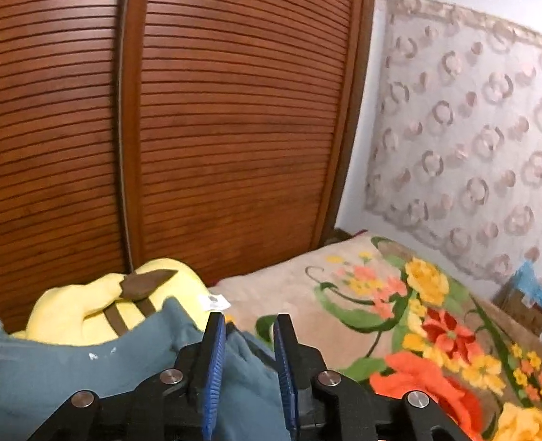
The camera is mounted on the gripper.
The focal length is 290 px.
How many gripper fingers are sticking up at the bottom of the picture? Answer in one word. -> Two
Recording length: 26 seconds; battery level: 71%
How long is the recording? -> 26 seconds
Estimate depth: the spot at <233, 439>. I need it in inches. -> 5.0
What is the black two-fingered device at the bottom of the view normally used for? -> Gripping and picking up objects
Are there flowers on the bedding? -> Yes, there are.
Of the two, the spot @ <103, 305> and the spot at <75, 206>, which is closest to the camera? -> spot @ <103, 305>
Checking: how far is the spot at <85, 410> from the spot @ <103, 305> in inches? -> 16.6
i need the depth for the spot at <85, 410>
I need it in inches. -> 2.2
